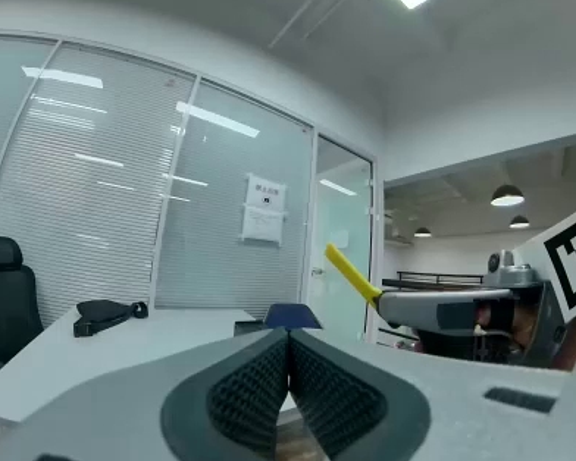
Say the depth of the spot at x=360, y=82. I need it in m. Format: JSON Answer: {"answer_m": 2.37}
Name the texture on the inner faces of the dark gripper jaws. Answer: A raised, crosshatched grid texture
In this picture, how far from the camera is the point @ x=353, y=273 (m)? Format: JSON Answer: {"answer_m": 0.19}
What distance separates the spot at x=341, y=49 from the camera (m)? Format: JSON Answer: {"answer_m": 2.18}
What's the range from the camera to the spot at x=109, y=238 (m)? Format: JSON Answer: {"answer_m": 1.02}
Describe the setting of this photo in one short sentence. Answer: It is an indoor office area with glass partition walls and a white table.
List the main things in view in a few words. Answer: Gripper jaws, white table, black chair, glass walls, posted papers, yellow-ended device, hanging lamps
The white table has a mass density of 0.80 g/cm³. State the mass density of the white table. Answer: 0.80 g/cm³
